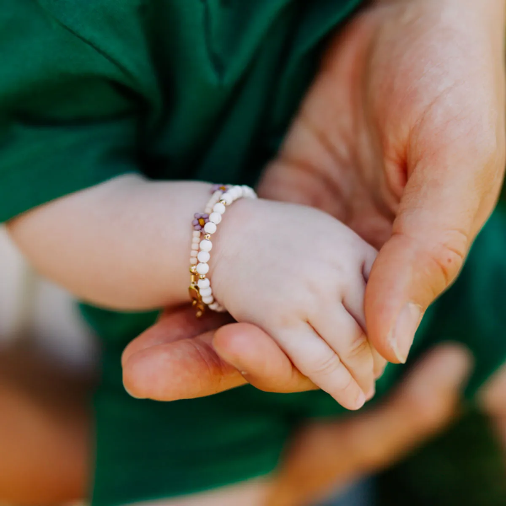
Compute the depth of the beaded bracelet at (205, 243) in camera coordinates. A rough figure will do.

~25 centimetres.

Give the true size of the beaded bracelet at (205, 243) along its longest axis. A rough figure will do.

~5 centimetres.

